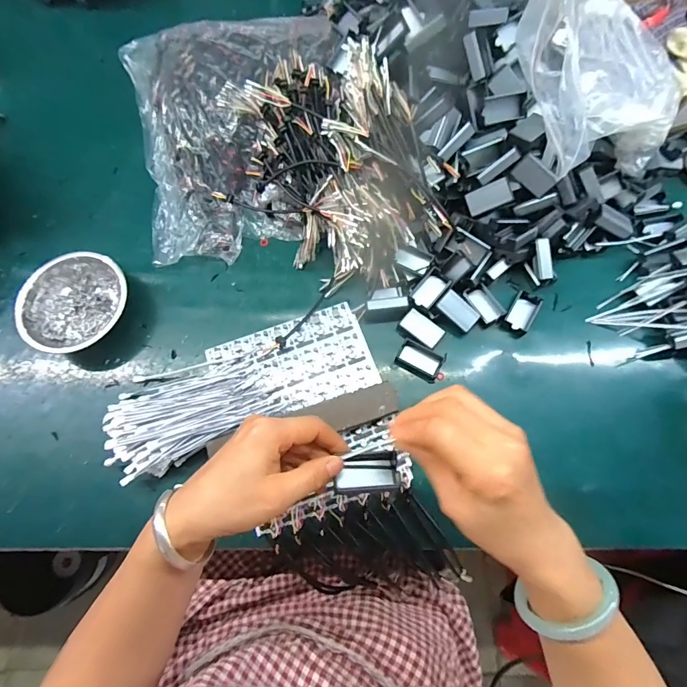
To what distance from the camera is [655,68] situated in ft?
1.49

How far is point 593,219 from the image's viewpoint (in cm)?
50.5

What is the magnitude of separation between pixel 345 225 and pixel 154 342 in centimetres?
28.5

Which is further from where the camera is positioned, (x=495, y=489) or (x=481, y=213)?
(x=481, y=213)

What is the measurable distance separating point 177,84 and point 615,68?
0.53 m

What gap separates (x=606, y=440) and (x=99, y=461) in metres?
0.57

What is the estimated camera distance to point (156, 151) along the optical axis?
21.62 inches

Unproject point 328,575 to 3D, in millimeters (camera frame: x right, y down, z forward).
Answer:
(-20, 293, 511)

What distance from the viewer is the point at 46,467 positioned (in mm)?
454

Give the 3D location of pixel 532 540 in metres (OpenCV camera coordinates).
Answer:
(0.118, 0.123, 0.255)

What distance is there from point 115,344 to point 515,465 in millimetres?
467

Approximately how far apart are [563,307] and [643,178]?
0.654 ft

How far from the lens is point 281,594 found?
1.663ft

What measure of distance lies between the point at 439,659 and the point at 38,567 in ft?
3.30

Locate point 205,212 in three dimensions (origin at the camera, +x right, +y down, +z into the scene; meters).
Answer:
(-0.187, -0.178, 0.535)

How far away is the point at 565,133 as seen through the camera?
0.42 m

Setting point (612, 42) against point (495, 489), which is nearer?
point (495, 489)

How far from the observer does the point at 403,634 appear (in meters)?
0.44

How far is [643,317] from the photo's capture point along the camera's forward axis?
48.9 centimetres

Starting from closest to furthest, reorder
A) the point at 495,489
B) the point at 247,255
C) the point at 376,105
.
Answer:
the point at 495,489 < the point at 376,105 < the point at 247,255

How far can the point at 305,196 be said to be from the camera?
49.4 cm

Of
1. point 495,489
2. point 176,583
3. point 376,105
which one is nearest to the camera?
point 495,489

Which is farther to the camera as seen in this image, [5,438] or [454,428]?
[5,438]
